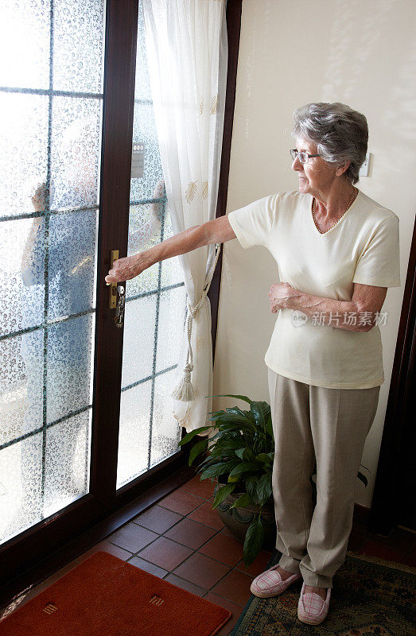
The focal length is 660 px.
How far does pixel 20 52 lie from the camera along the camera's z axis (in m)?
2.02

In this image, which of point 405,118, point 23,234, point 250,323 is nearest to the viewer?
point 23,234

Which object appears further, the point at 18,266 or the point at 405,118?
the point at 405,118

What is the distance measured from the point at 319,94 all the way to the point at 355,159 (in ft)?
2.62

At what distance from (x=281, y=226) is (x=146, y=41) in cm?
88

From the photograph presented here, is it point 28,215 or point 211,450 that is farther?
point 211,450

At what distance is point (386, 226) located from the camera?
2092 millimetres

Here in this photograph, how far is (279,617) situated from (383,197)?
1.66 meters

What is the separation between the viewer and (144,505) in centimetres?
300

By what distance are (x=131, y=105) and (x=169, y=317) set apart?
989mm

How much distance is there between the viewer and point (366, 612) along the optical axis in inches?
96.0

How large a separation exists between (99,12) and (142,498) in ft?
6.69

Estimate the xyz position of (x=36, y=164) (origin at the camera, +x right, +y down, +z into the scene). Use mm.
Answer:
(-557, -496, 2152)

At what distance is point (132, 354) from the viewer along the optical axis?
9.34ft

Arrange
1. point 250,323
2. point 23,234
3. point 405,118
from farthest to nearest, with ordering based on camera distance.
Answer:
1. point 250,323
2. point 405,118
3. point 23,234

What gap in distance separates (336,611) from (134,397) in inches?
46.7

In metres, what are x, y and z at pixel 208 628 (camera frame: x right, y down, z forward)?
(0.00, 1.07, 2.29)

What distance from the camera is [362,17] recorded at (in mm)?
2633

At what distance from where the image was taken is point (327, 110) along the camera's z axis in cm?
206

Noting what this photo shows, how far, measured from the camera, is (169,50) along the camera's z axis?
258 centimetres

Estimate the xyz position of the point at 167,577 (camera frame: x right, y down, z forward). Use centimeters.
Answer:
(-16, 99, 254)

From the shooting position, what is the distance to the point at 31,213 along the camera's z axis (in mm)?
2174

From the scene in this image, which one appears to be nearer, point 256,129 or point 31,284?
point 31,284
